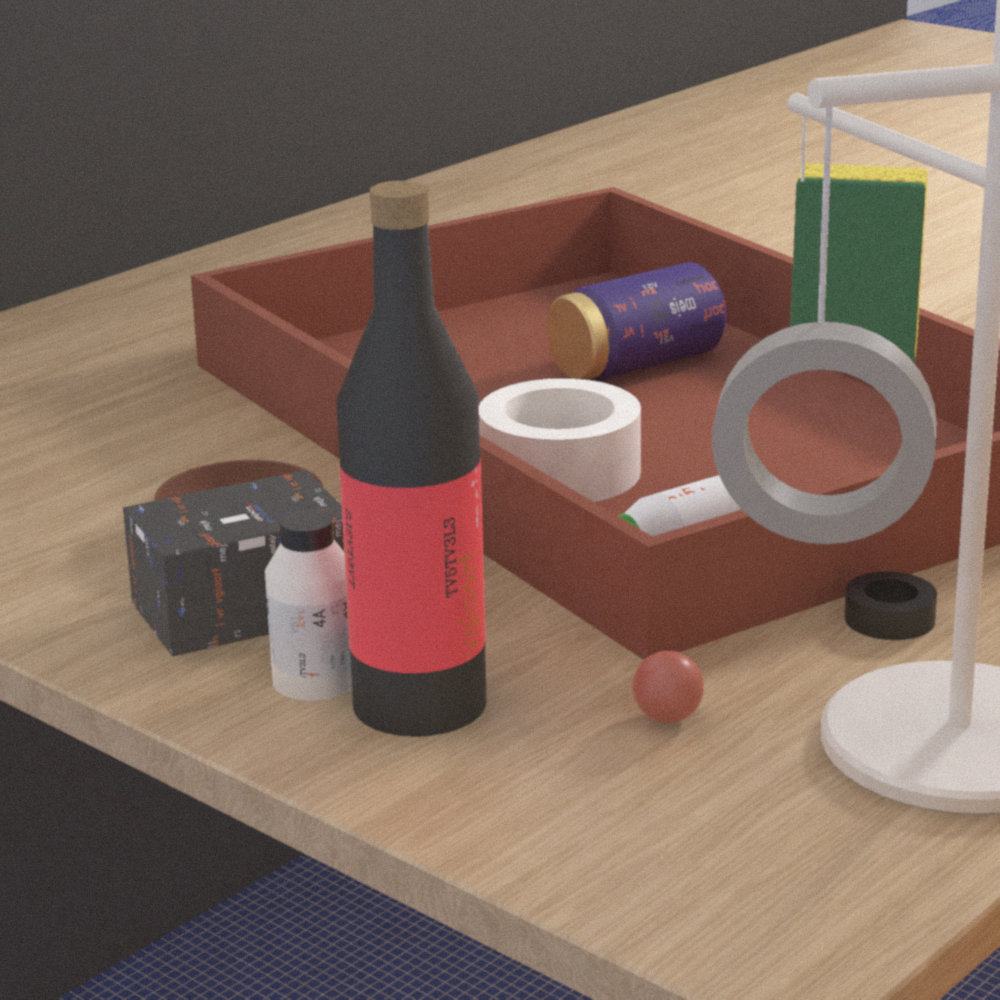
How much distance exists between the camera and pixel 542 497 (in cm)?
138.8

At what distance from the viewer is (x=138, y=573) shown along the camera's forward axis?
1.384 m

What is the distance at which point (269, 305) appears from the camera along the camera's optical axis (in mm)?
1800

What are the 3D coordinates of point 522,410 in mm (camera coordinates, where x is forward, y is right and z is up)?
(1591, 16, 62)

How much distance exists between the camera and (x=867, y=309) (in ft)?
4.016

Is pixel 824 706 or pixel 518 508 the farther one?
pixel 518 508

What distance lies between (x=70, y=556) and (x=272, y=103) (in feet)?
2.416

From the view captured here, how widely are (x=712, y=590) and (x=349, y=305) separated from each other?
1.956 ft

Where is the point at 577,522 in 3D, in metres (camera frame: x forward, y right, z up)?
(1.360, 0.046, -0.013)

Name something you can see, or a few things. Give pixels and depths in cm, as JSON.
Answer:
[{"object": "bottle", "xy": [411, 494], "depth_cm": 119.8}, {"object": "ball", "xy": [668, 687], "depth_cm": 124.3}]

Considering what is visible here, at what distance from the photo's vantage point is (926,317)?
5.384 feet

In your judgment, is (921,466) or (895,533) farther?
(895,533)

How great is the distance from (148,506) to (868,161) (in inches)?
44.18

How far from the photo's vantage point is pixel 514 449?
1.523m

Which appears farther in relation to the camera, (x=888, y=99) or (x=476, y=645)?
(x=476, y=645)

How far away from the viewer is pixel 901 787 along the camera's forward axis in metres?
1.178

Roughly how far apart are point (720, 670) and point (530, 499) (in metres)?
0.168

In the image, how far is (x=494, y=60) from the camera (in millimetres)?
2308
